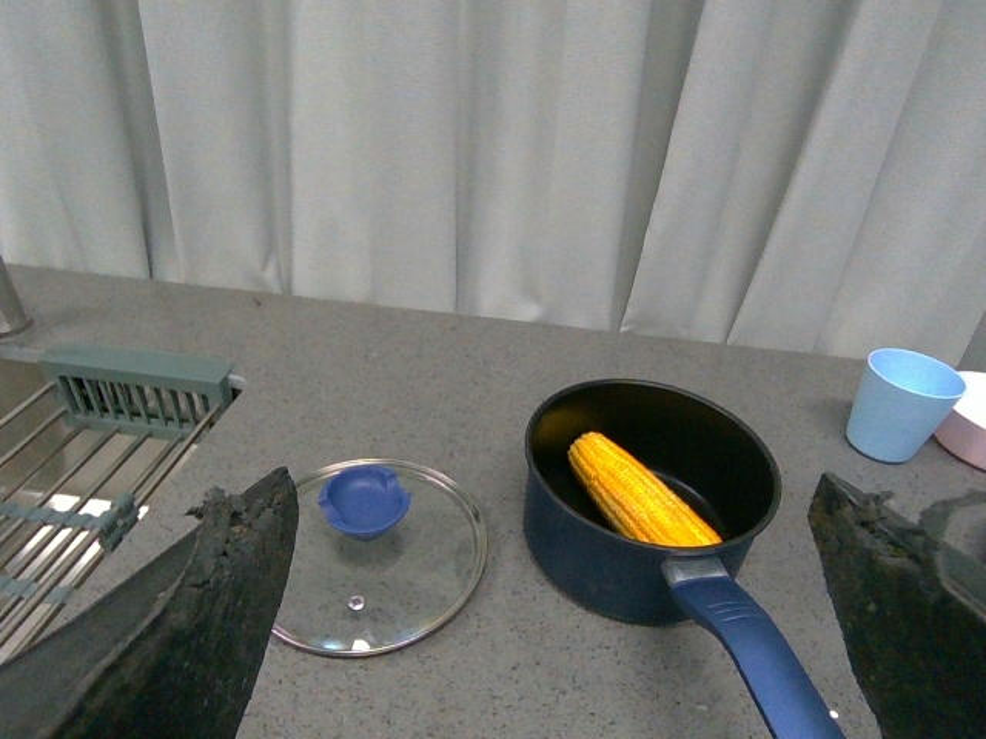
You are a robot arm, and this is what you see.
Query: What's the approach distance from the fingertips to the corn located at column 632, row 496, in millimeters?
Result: Estimated 234 millimeters.
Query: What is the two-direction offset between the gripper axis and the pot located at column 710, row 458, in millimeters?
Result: The alignment correction needed for the pot located at column 710, row 458 in the tool frame is 156 millimeters right and 218 millimeters down.
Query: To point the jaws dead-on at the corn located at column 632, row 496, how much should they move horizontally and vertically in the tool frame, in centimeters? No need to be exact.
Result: It's 8 centimeters right and 20 centimeters down in the gripper's frame.
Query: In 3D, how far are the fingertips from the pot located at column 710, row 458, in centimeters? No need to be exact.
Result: Something like 40 centimeters.
